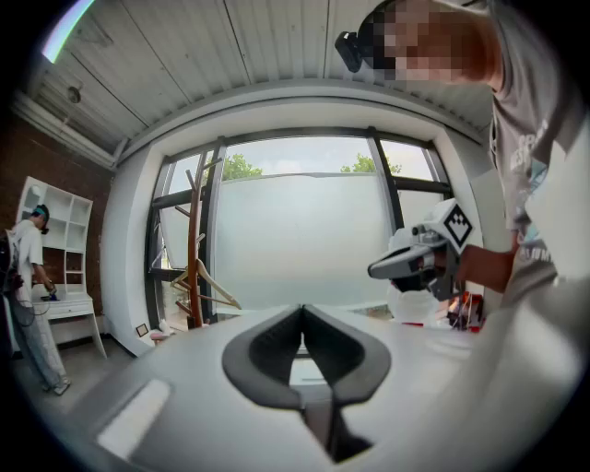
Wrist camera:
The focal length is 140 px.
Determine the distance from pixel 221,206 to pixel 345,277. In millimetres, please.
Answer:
~1324 mm
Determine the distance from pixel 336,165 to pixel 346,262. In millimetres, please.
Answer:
~937 mm
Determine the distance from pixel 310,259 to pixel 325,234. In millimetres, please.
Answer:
~248 mm
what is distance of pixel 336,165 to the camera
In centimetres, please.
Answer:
~127.5 cm
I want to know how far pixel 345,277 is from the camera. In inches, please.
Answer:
~43.5 in
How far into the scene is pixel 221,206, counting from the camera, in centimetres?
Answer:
~126.2 cm
